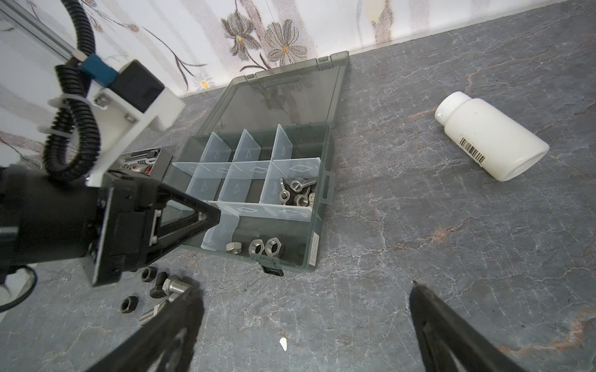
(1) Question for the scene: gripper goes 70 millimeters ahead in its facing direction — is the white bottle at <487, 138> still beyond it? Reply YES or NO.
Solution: YES.
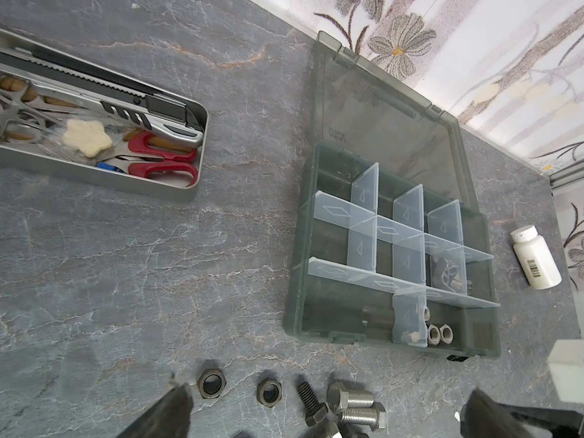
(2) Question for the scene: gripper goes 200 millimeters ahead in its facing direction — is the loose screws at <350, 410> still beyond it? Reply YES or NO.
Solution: NO.
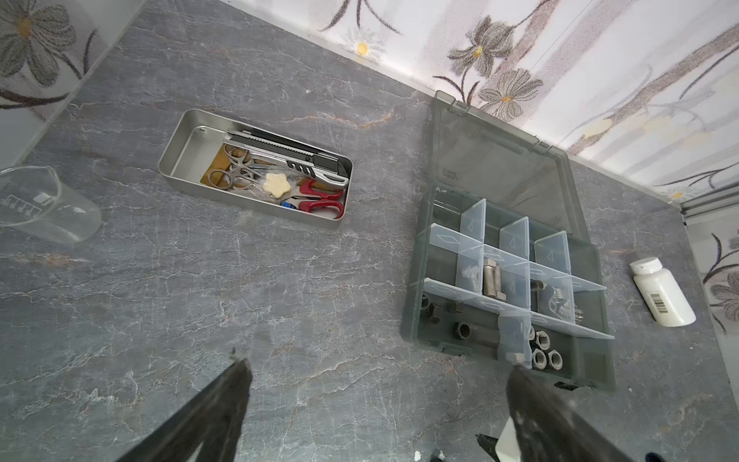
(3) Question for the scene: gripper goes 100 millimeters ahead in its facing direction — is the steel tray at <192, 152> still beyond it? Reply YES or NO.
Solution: YES.
